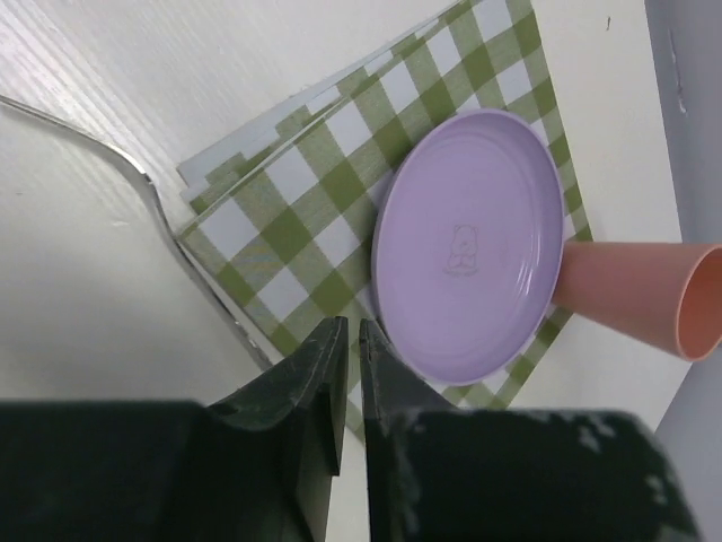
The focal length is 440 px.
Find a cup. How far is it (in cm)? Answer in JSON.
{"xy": [656, 293], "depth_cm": 31.1}
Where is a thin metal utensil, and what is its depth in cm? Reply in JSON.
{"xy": [143, 185], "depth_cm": 21.1}
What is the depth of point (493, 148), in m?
0.331
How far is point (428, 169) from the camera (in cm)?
30.2
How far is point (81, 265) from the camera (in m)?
0.202
